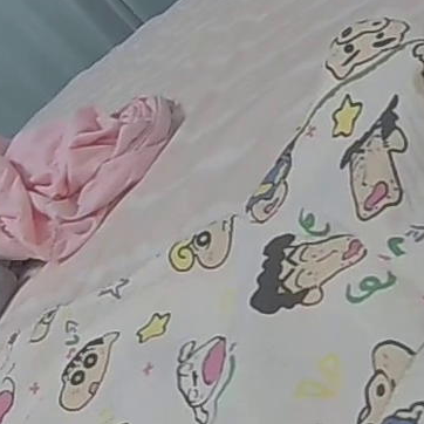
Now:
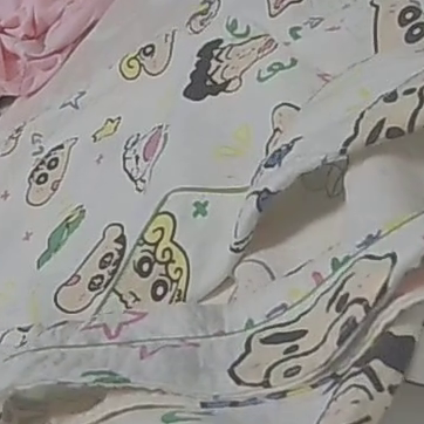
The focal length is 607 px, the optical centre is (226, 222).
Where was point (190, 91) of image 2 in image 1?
[258, 300]
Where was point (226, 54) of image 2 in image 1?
[300, 255]
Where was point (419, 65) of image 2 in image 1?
out of view
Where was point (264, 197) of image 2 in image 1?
out of view
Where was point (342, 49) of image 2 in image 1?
out of view
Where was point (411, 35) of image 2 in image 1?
out of view
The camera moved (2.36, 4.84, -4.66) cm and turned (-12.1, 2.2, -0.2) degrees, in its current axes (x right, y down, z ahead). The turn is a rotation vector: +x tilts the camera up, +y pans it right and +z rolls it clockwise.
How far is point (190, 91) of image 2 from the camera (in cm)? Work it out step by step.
Match in image 1: (258, 300)
Lens distortion: small
With the camera's turn undone = (258, 300) rotated by (12.1, -2.2, 0.2) degrees = (234, 171)
Shift in y = 171 − 91 = 80 px
Pixels from centre = 171 − 222 = -51 px
Depth = (focal length × move down − pixels from centre × move ahead) / shift = (607 × 4.84 − (-51) × (-4.66)) / 80 = (2937.88 − 237.66) / 80 = 2700.22 / 80 = 33.8 cm
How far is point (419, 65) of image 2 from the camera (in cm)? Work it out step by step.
Match in image 1: out of view, so can't triangulate
Depth ≈ 20.0 cm
